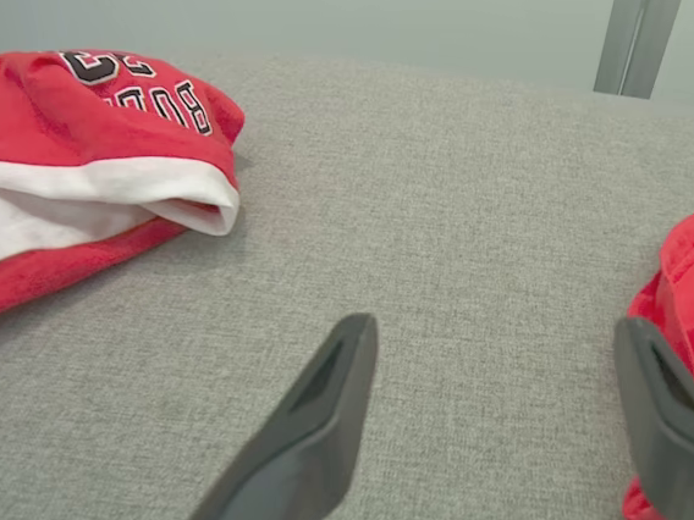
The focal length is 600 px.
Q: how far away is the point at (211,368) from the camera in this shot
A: 20.8 centimetres
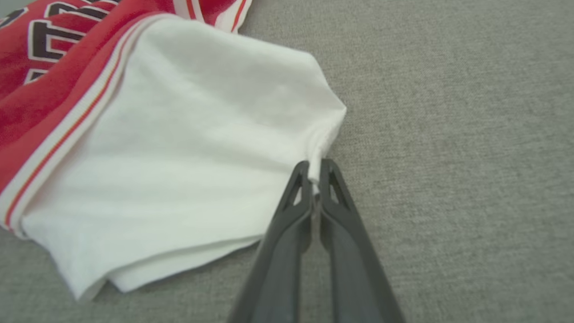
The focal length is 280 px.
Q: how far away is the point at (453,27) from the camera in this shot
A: 15.7 centimetres
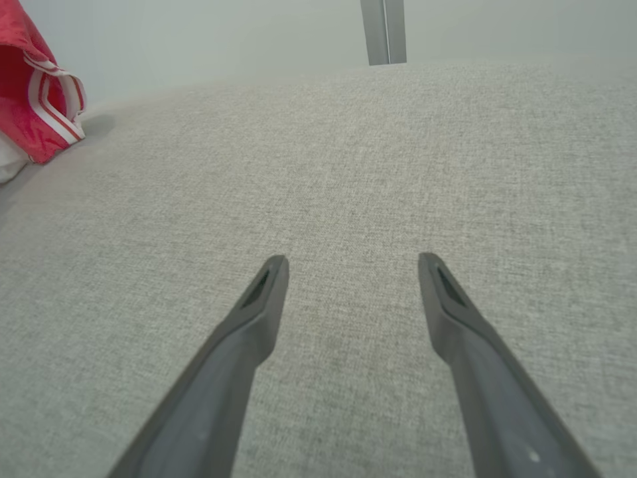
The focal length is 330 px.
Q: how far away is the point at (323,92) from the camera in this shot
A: 28.4 centimetres
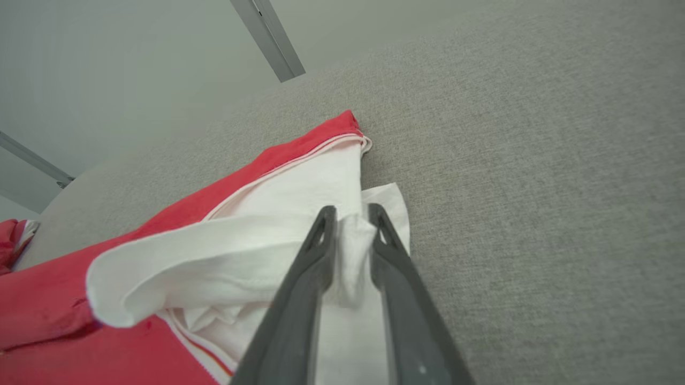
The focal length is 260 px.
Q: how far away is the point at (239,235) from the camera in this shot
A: 12.8 centimetres
